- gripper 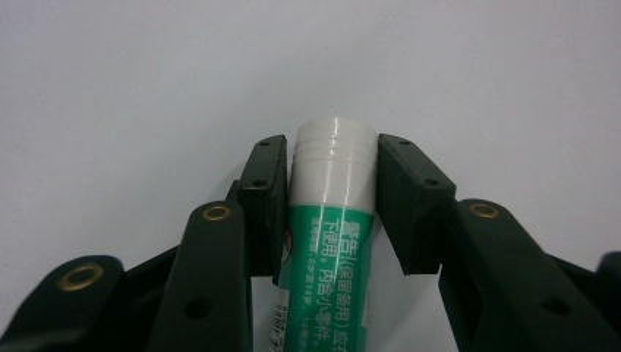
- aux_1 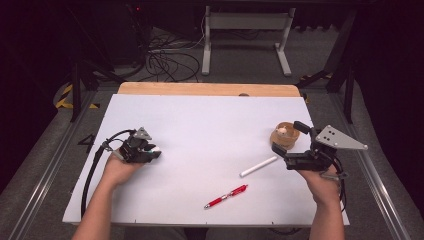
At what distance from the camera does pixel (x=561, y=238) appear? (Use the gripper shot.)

105 millimetres.

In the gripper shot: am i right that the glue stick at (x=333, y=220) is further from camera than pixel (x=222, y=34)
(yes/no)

No.

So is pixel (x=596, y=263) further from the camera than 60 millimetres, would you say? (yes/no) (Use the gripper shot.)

Yes.

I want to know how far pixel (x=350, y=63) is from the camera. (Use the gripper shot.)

126 millimetres.

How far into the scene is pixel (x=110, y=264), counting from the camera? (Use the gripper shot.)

59 millimetres.

